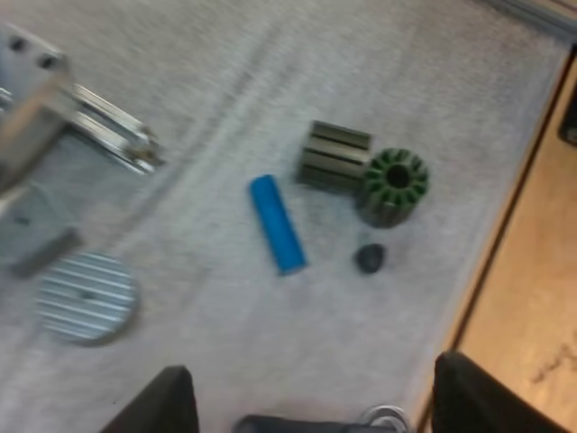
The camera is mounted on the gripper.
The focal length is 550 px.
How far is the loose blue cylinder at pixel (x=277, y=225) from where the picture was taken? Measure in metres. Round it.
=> 0.34
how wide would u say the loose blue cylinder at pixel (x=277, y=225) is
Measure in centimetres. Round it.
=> 2
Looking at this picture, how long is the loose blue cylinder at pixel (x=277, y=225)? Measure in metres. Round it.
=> 0.06
